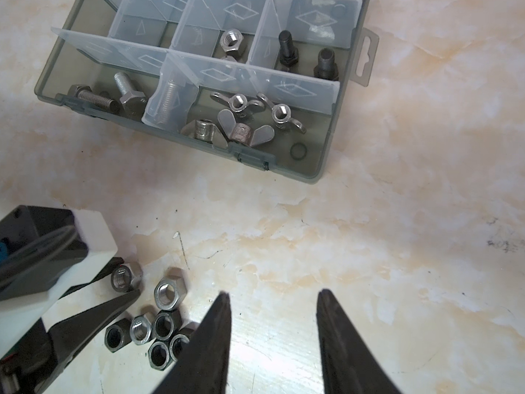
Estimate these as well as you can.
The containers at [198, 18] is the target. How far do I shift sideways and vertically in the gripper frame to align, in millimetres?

Left 68 millimetres; up 96 millimetres

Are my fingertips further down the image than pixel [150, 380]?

No

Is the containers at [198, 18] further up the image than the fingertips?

Yes

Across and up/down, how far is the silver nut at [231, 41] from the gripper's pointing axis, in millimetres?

Left 42 millimetres; up 78 millimetres

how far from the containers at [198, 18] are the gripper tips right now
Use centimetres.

24 centimetres

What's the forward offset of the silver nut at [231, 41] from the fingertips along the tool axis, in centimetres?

23 centimetres

